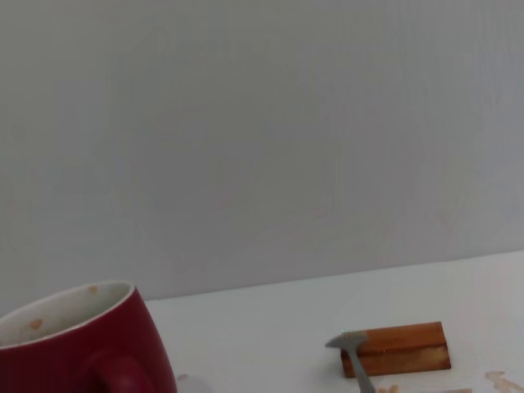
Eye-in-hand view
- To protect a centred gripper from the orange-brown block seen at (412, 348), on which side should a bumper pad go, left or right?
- Right
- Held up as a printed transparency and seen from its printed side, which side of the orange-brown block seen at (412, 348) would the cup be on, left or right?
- Left
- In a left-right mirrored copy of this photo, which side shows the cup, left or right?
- Right
